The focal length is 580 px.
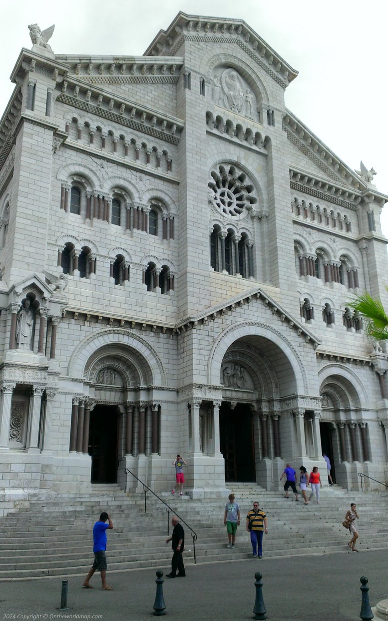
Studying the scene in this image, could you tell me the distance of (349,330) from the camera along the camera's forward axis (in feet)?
118

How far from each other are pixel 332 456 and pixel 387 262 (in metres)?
13.7

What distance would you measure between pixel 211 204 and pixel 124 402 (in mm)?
12221

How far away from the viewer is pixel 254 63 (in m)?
36.4

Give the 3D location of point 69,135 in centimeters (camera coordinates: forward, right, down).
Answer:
(2853, -618, -867)

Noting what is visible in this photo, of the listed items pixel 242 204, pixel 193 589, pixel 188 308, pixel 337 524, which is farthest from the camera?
pixel 242 204

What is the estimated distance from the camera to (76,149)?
2855cm

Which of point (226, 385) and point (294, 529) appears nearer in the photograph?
point (294, 529)

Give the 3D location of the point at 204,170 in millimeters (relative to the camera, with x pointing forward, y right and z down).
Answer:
(31781, 591, -7724)

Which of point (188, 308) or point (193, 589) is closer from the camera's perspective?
point (193, 589)

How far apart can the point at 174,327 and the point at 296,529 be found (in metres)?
10.9

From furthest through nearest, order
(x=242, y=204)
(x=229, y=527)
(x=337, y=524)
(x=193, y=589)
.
(x=242, y=204) > (x=337, y=524) > (x=229, y=527) > (x=193, y=589)

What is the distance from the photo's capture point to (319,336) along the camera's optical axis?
3416 centimetres

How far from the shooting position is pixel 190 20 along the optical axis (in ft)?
109

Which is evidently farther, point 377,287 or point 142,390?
point 377,287

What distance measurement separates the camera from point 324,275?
3650cm

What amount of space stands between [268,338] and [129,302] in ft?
23.8

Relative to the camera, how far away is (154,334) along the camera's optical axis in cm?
2780

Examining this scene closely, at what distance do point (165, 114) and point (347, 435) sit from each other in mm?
20974

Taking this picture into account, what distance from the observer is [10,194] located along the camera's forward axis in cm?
2764

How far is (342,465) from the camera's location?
109 feet

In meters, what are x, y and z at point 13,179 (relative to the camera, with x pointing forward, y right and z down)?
(27.20, -8.54, -6.18)

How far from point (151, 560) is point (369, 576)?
20.5 ft
